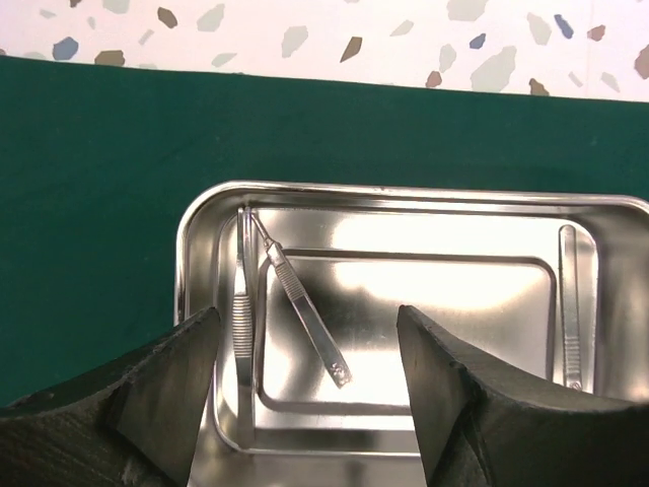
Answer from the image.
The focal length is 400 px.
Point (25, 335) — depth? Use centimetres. 22.3 cm
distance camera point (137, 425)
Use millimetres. 83 mm
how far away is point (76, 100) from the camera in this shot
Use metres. 0.225 m
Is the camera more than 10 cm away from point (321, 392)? yes
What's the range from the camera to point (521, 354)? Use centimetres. 23.1 cm
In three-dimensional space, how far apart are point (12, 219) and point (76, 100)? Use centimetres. 7.7 cm
